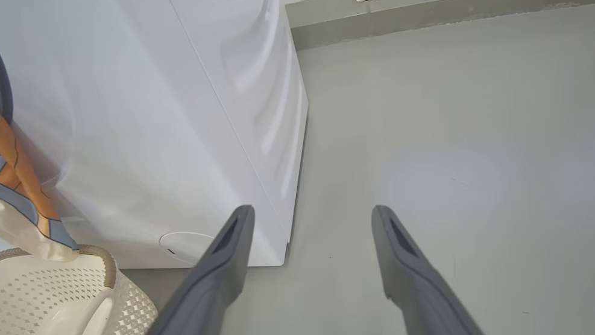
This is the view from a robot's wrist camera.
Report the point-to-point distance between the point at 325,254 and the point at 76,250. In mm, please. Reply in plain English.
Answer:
Just about 323 mm.
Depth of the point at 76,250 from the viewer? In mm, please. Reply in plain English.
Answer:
Roughly 367 mm.
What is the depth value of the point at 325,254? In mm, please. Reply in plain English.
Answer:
It's 426 mm away.
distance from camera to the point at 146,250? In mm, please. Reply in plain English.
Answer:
Looks like 424 mm.
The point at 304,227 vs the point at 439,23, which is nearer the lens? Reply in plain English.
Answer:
The point at 304,227 is nearer.
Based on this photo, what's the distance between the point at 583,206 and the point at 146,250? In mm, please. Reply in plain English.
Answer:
Estimated: 599 mm.
